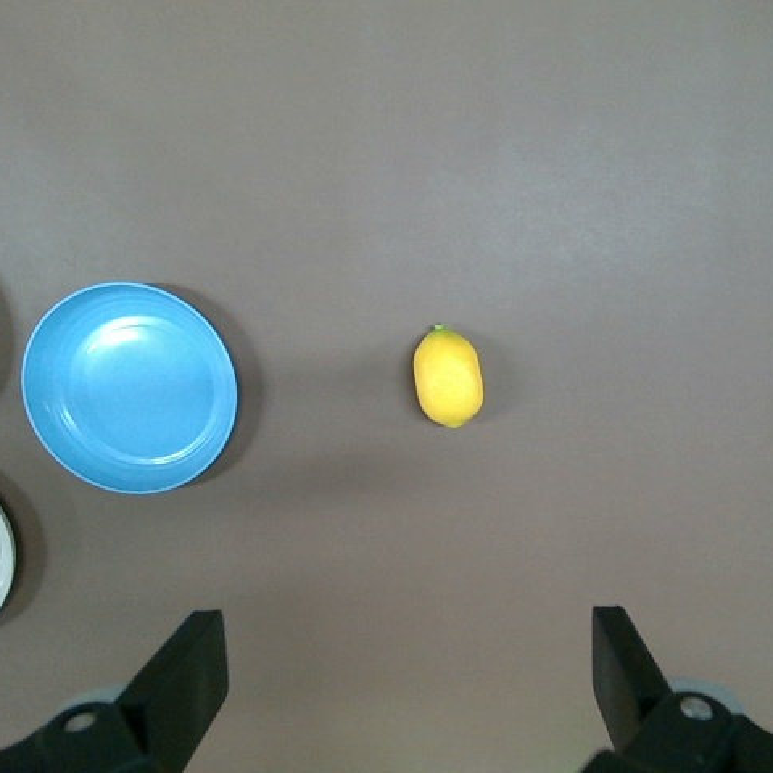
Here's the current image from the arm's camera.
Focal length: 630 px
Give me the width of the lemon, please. The true width of the lemon is 6.1 cm.
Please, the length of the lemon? A ruler laid along the lemon would read about 8.8 cm.
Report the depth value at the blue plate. The blue plate is at a depth of 59.1 cm.
